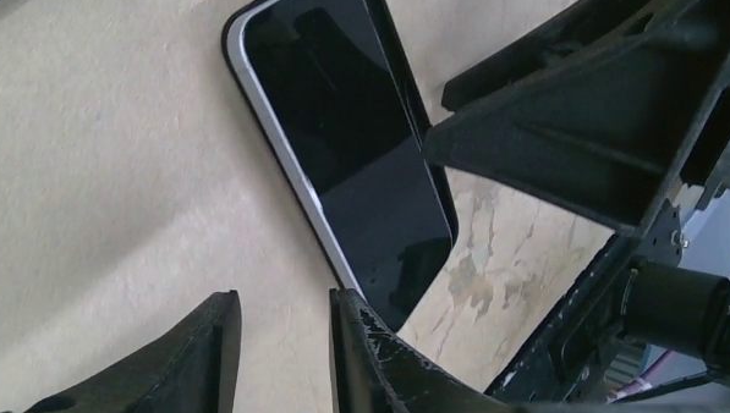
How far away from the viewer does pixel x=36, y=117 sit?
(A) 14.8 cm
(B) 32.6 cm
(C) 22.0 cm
(A)

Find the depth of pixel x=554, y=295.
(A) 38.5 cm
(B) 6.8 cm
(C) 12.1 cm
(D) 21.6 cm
(A)

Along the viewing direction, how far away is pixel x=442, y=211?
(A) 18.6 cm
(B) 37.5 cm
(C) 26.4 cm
(C)

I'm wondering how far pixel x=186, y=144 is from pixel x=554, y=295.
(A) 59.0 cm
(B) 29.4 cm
(B)

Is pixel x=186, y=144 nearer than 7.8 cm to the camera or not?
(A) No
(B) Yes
(A)

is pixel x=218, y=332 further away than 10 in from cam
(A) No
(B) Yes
(A)

